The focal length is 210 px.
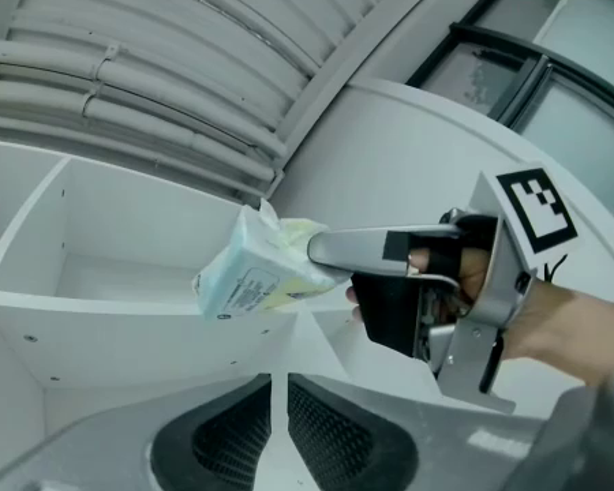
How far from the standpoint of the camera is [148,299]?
15.19 inches

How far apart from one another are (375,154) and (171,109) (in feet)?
3.76

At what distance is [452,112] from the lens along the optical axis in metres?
0.78

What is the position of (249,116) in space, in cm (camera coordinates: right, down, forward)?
(-36.5, -86.9, 125.1)

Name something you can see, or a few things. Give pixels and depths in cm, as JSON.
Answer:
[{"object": "pack", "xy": [251, 276], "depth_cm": 12.8}]

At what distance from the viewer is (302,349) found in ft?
1.02

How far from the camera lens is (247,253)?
4.70 inches

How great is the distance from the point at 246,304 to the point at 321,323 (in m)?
0.32

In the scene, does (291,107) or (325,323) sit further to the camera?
(291,107)

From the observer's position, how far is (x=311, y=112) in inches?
48.25

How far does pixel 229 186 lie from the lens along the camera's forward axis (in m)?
1.10

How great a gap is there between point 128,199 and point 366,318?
47.8cm

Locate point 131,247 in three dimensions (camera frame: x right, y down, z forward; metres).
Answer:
(-0.421, -0.007, 0.401)

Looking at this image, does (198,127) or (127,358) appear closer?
(127,358)

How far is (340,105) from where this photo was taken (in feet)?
4.05

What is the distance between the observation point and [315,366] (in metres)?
0.29

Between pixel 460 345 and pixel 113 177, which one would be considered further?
pixel 113 177

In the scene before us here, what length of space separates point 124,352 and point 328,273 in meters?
0.26
